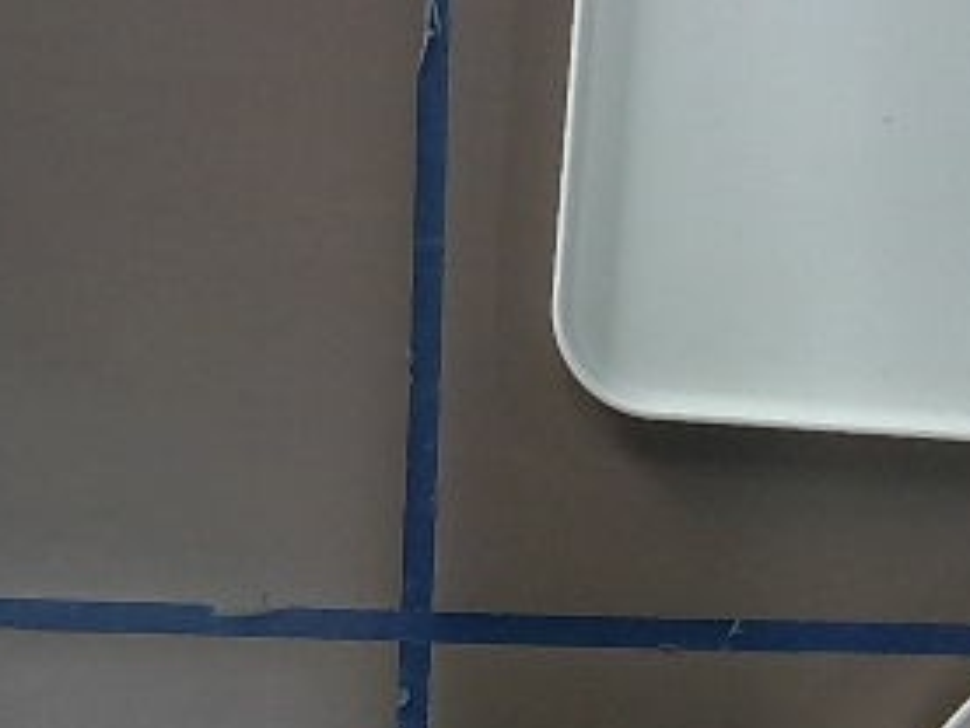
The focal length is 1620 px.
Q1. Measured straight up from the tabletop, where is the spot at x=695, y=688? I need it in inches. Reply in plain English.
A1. The spot at x=695, y=688 is 0.0 inches above the tabletop.

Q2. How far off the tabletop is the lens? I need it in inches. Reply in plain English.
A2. The camera is 20.1 inches above the tabletop.

